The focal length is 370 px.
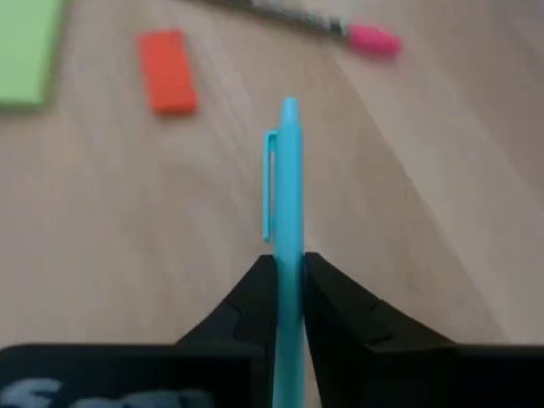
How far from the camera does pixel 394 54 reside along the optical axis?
0.182 meters

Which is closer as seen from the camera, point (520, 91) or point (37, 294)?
point (37, 294)

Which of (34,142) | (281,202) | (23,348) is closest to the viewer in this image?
(23,348)

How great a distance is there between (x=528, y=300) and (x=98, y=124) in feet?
0.619

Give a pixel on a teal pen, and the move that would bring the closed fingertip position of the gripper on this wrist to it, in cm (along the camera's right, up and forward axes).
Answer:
(286, 183), offset (0.0, 2.5, -0.2)

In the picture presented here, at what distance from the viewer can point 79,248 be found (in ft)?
0.448

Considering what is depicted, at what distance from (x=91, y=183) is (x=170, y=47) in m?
0.072

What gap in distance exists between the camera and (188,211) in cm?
14.6

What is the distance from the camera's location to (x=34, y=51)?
0.158 metres

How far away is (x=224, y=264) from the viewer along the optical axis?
14.0cm

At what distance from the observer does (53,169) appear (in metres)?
0.147

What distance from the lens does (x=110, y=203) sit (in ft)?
0.472

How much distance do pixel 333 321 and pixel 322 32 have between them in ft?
0.496

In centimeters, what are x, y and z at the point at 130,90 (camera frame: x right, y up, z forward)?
(-6.4, 5.2, 16.3)

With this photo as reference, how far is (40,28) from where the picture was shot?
0.162m

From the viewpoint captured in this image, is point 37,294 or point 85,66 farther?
point 85,66

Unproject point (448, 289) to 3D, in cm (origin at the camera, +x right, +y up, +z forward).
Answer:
(6.7, -3.3, 14.4)

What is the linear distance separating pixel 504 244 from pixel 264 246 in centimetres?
9.7
